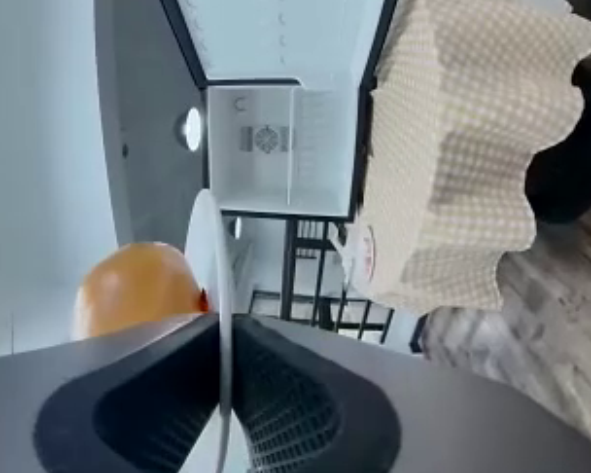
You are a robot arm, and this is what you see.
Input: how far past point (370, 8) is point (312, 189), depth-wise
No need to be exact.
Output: approximately 62 cm
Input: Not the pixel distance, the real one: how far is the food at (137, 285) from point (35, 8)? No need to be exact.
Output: approximately 247 cm
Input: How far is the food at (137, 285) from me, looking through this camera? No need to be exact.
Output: approximately 11 cm
